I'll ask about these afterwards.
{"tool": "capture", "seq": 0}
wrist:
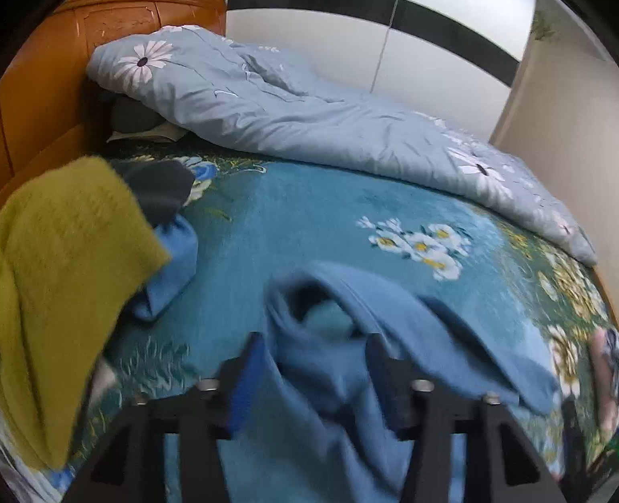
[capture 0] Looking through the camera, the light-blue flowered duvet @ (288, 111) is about 20.4 inches away.
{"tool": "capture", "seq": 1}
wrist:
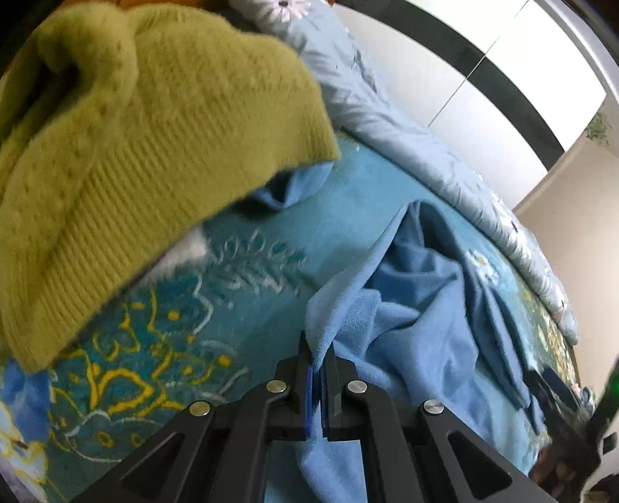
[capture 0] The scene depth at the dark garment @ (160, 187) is 9.3 inches.
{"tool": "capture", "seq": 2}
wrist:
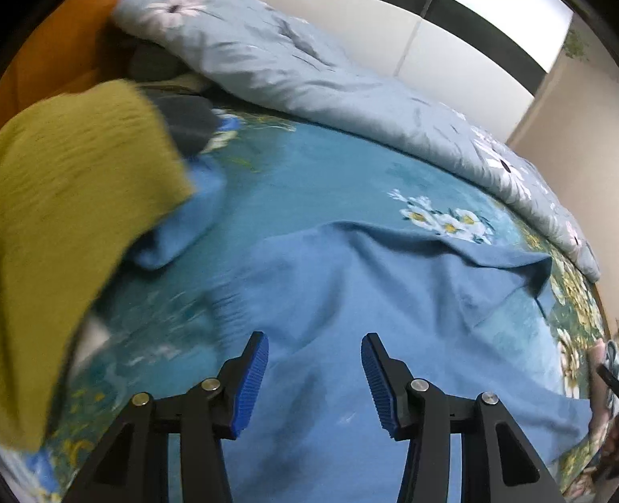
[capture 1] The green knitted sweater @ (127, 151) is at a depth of 3.7 inches.
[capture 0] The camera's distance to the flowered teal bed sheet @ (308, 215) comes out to 15.1 inches.
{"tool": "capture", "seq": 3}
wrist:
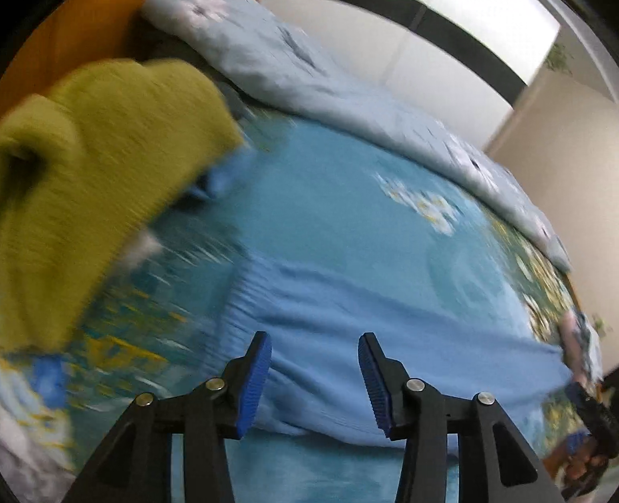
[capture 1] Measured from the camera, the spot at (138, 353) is 4.1 inches away.
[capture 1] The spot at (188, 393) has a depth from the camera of 4.1 inches.
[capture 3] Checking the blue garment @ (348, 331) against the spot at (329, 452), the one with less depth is the spot at (329, 452).
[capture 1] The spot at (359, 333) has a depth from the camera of 5.8 inches.
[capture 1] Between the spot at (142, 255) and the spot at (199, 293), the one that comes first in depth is the spot at (142, 255).
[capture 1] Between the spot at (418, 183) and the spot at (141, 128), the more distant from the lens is the spot at (418, 183).
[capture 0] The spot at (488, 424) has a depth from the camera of 1.8 inches.
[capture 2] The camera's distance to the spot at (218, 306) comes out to 7.4 inches.
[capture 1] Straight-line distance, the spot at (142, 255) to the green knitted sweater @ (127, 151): 2.2 inches.
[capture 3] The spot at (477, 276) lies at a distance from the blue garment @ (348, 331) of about 12.3 inches.
